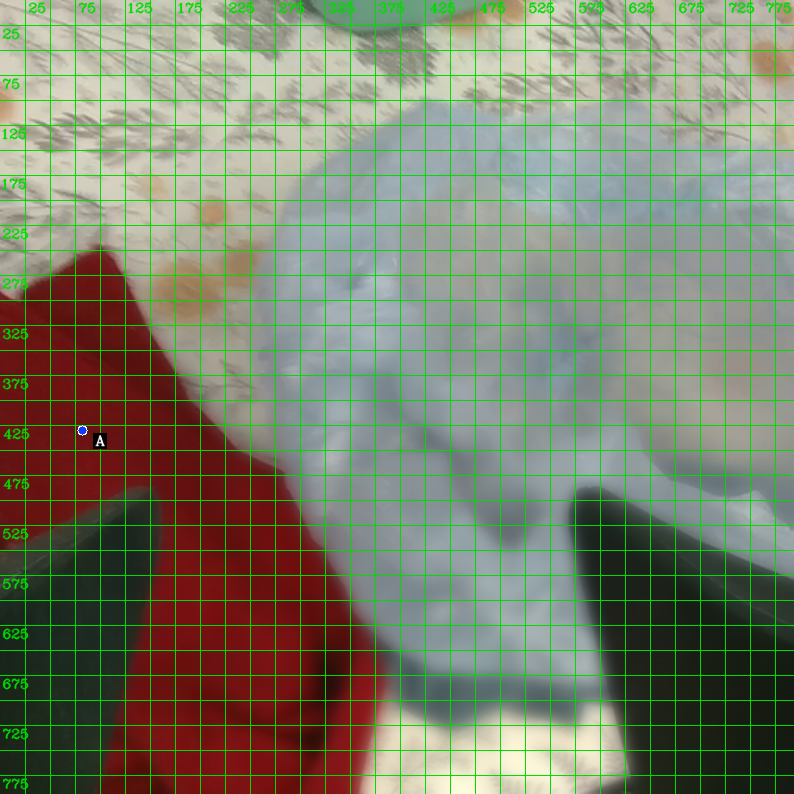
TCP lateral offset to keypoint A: 14.2 centimetres to the left
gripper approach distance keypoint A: 12.7 centimetres
